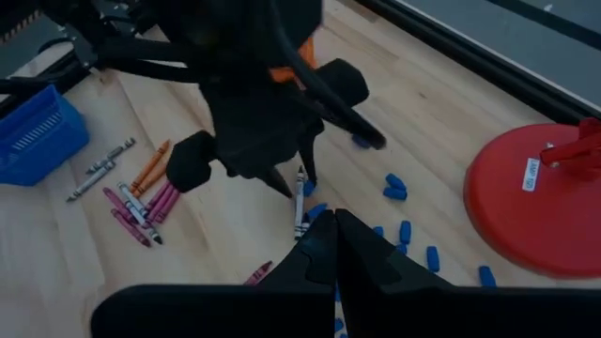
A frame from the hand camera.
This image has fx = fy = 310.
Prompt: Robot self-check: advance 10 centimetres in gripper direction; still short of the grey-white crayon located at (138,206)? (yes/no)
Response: yes

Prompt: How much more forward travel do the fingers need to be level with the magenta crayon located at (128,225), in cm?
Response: approximately 26 centimetres

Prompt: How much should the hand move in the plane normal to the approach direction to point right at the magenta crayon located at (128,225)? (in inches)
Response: 10 inches to the left / 6 inches down

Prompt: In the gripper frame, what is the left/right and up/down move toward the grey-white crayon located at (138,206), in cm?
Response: 24 centimetres to the left / 14 centimetres down

